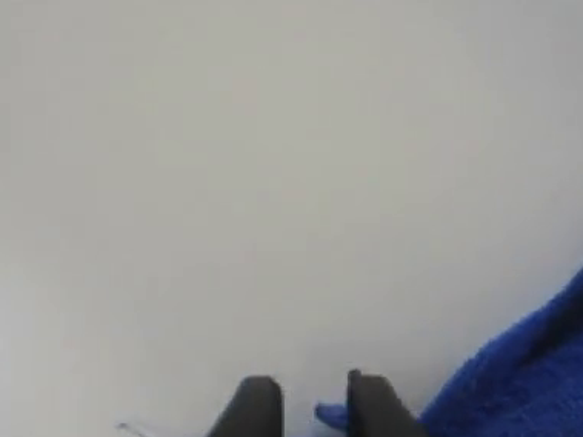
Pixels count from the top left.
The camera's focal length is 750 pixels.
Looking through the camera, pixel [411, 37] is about 14.8 cm away.
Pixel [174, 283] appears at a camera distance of 15.4 cm.
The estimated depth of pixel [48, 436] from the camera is 15.6 cm.
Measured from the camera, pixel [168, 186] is 15.8 cm away.
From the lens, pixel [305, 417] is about 14.3 cm away.
